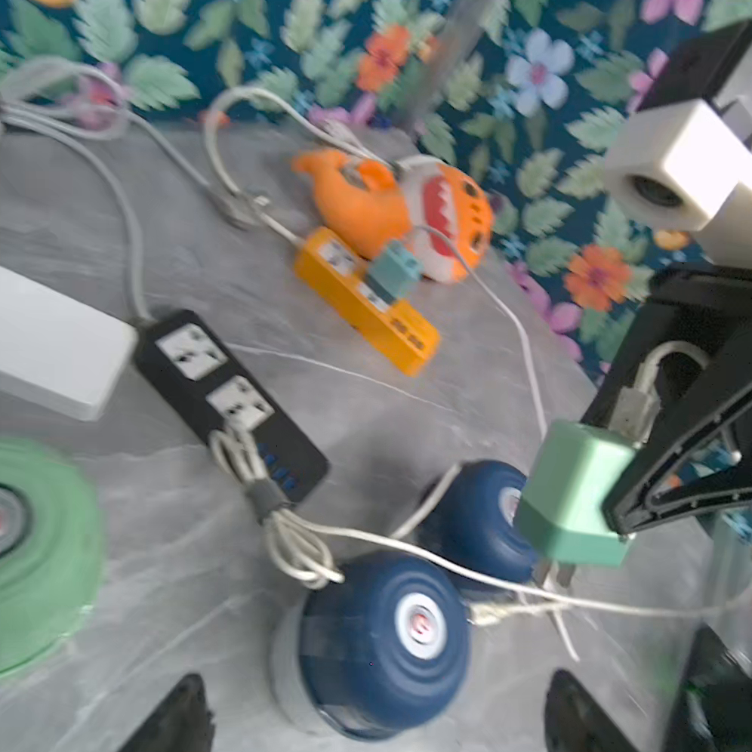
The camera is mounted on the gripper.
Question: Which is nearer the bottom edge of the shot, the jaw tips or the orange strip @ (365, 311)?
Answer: the jaw tips

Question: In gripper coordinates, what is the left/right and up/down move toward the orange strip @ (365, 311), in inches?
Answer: 0.9 to the left / 2.2 down

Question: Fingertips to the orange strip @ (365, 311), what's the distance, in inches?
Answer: 16.8

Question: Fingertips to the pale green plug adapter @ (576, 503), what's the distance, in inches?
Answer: 4.0

